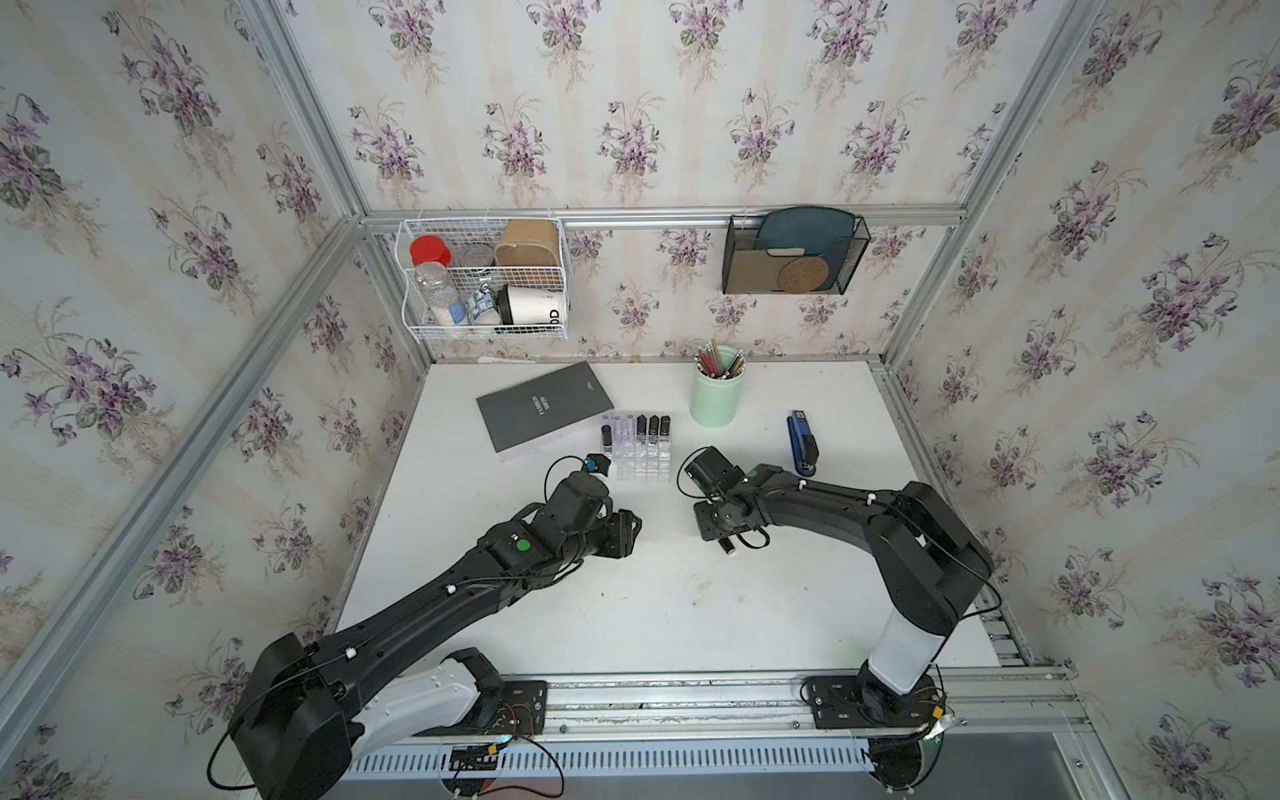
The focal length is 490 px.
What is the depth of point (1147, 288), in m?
0.669
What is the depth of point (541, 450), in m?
1.048
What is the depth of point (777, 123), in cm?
87.2
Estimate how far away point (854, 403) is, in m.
1.134
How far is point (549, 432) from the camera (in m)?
1.036
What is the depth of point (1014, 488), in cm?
89.5
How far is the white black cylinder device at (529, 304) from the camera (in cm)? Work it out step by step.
Real size ≈ 12.6 cm
Edges: (495, 304), (563, 304)
Size in pixels = 563 - 495 = 68 px
Distance from the camera = focal length × real size / size in pixels = 490 × 12.6 / 68 = 90.8 cm
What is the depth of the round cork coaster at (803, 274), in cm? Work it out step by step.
Real size ≈ 9.6 cm
Edges: (779, 281), (827, 268)
Size in pixels = √((827 - 779)² + (281 - 268)²) = 50 px
Distance from the camera = focal length × real size / size in pixels = 490 × 9.6 / 50 = 94.1 cm
